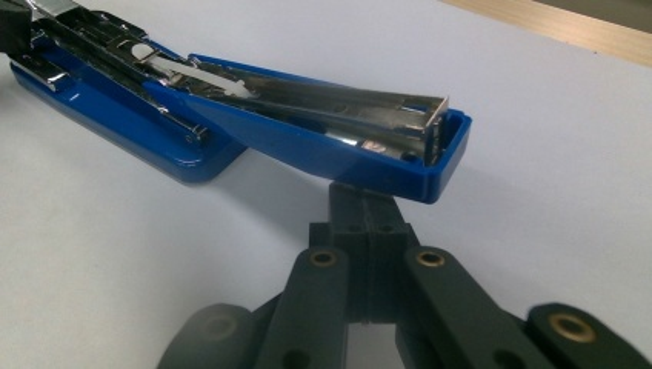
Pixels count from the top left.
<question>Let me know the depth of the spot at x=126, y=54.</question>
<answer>Around 13.6 centimeters</answer>
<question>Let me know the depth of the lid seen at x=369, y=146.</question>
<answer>Around 7.9 centimeters</answer>
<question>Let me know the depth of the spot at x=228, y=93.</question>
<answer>Around 9.8 centimeters</answer>
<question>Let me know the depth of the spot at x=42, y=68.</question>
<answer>Around 15.2 centimeters</answer>
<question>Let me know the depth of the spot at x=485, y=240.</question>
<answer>Around 12.5 centimeters</answer>
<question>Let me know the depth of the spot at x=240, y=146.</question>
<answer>Around 14.2 centimeters</answer>
